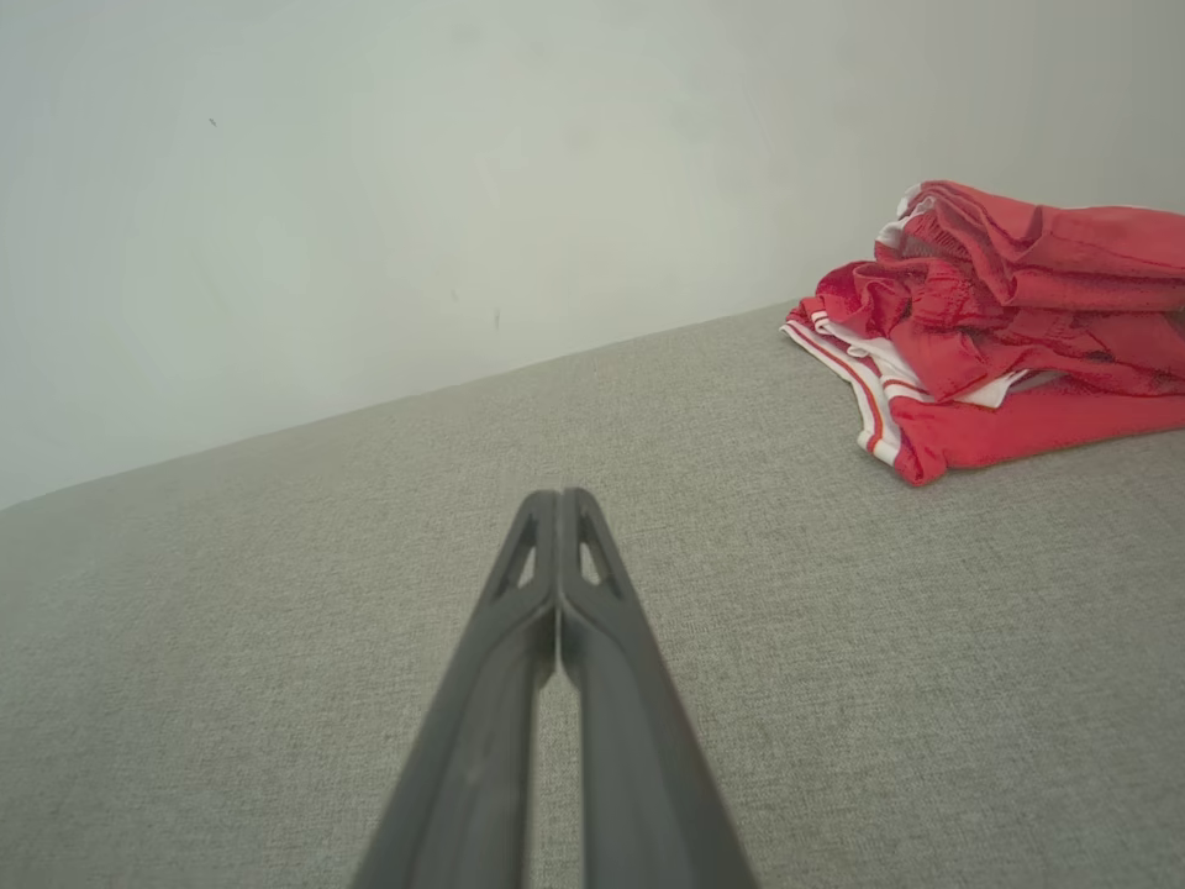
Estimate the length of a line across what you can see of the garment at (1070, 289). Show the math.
Physical span ≈ 9.3 cm
Edges: (1055, 207), (1098, 442)
Span in pixels = sqrt((1098 - 1055)^2 + (442 - 207)^2) = 239 px
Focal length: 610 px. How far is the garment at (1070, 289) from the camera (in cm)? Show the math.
Distance = focal length * physical span / span in pixels = 610 * 9.3 / 239 = 23.7 cm
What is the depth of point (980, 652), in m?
0.186
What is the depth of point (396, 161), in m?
0.561
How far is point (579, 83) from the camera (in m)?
0.525
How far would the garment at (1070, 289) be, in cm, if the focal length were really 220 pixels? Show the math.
Distance = focal length * physical span / span in pixels = 220 * 9.3 / 239 = 8.6 cm
